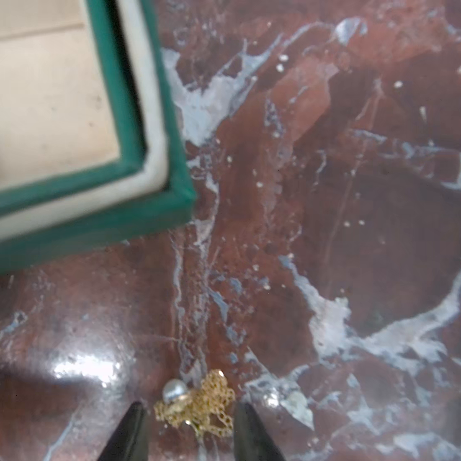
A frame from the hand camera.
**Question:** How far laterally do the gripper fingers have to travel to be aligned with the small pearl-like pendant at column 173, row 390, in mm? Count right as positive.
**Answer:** -7

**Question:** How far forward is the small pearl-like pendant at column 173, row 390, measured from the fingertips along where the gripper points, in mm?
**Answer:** 16

